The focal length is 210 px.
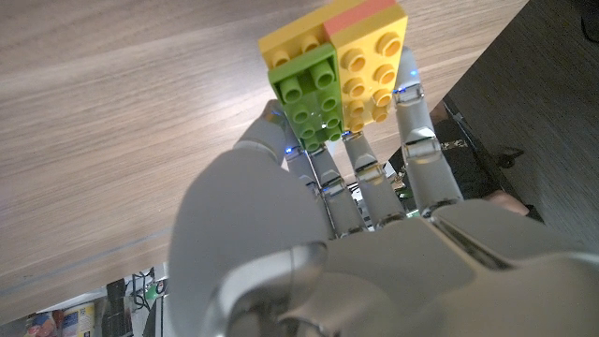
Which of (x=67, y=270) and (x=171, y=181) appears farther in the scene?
(x=67, y=270)

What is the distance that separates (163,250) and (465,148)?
5.188ft

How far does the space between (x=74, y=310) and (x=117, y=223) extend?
1147 mm

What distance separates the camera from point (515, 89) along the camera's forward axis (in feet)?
4.239

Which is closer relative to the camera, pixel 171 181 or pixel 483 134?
pixel 171 181

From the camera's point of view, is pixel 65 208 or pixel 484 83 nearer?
pixel 65 208

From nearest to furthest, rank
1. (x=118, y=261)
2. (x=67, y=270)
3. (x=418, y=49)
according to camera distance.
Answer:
(x=418, y=49)
(x=67, y=270)
(x=118, y=261)

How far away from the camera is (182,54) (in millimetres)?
157

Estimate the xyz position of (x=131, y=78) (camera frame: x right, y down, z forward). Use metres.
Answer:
(-0.129, -0.071, 0.158)

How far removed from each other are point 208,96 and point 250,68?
4.8 centimetres

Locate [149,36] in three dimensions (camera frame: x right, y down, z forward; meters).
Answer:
(-0.102, -0.088, 0.140)

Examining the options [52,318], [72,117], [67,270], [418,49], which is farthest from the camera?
[52,318]

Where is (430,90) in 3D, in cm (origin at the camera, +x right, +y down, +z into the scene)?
(21.9, -13.6, 34.8)

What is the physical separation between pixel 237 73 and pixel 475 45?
326mm

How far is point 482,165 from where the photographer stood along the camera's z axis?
1.370 meters

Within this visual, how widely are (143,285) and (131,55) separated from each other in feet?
3.373

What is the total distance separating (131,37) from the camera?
0.450 feet

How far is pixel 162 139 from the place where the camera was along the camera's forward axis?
22.3cm

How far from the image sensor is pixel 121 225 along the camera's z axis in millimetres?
352

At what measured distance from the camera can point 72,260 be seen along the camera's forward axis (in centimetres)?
40.2

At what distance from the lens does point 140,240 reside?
1.444ft

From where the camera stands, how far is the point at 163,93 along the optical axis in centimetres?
17.8

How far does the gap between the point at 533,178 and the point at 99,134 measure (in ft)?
6.932
